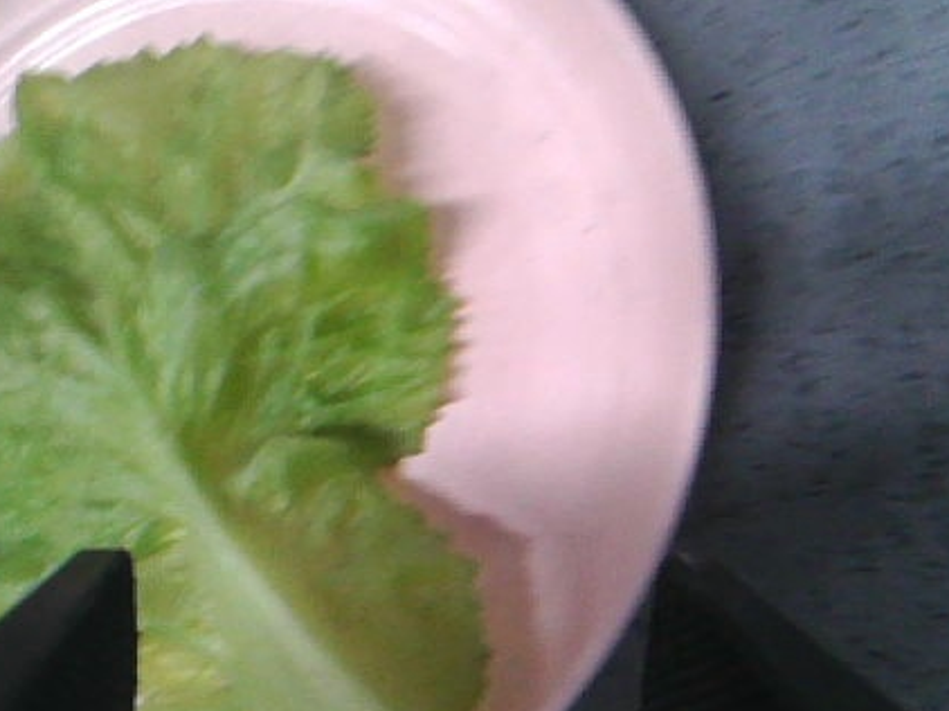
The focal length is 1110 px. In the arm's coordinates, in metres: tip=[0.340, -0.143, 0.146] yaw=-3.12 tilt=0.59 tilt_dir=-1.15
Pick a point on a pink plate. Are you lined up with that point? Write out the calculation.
Pink plate: at (538, 127)
Going straight down, the gripper lands at: (501, 602)
Error right in the image ≈ 0.006 m
Error up in the image ≈ 0.088 m
Image right, in the arm's axes = (cos(yaw), sin(yaw)) = (cos(-3.12), sin(-3.12)) = (-1.000, -0.022)
Image up, in the arm's axes = (-sin(yaw), cos(yaw)) = (0.022, -1.000)
Move = error right · image right + error up · image up = 0.006 · (-1.000, -0.022) + 0.088 · (0.022, -1.000) = (-0.004, -0.088) m
Goal = tip + move = (0.340, -0.143) + (-0.004, -0.088) = (0.336, -0.231) m
Length of the move = √((-0.004)² + (-0.088)²) = 0.088 m
Lined up (within 0.02 m)? 0.088 ≥ 0.02, so no
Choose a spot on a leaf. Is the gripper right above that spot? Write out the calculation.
Leaf: at (167, 313)
Going straight down, the gripper lands at: (501, 602)
Error right in the image ≈ -0.062 m
Error up in the image ≈ 0.052 m
Image right, in the arm's axes = (cos(yaw), sin(yaw)) = (cos(-3.12), sin(-3.12)) = (-1.000, -0.022)
Image up, in the arm's axes = (-sin(yaw), cos(yaw)) = (0.022, -1.000)
Move = error right · image right + error up · image up = -0.062 · (-1.000, -0.022) + 0.052 · (0.022, -1.000) = (0.063, -0.051) m
Goal = tip + move = (0.340, -0.143) + (0.063, -0.051) = (0.403, -0.194) m
Length of the move = √(0.063² + (-0.051)²) = 0.081 m
Lined up (within 0.02 m)? 0.081 ≥ 0.02, so no
